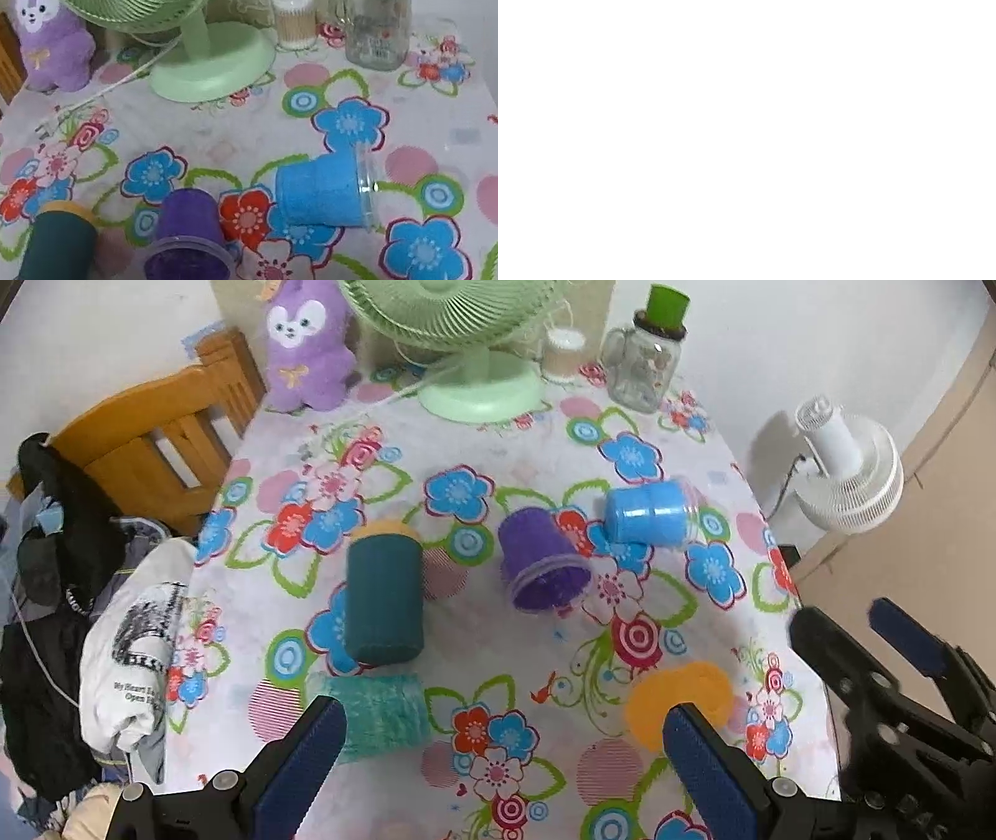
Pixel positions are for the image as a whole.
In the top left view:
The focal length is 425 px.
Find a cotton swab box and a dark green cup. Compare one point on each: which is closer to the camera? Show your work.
Cotton swab box: at (295, 18), depth ≈ 53.0 cm
Dark green cup: at (56, 262), depth ≈ 32.7 cm
Compare the depths: 32.7 < 53.0
Closer to the camera: dark green cup
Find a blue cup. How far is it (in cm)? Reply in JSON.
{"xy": [329, 190], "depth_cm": 33.3}
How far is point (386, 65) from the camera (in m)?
0.503
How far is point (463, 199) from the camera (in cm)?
37.5
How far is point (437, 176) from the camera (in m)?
0.397
